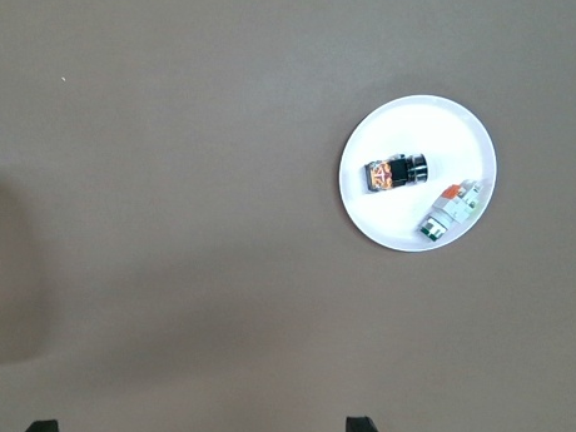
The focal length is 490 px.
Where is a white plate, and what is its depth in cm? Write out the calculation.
Location: (427, 124)
Opposite edges: (361, 230), (474, 116)
Size in the image = √((474 − 361)² + (230 − 116)²) = 161 px
Actual size ≈ 18.7 cm
Distance = focal length × actual size ÷ size in the image = 490 × 18.7 ÷ 161 = 56.9 cm
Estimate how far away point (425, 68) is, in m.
0.572
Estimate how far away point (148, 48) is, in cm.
58.3
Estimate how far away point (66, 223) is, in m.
0.626
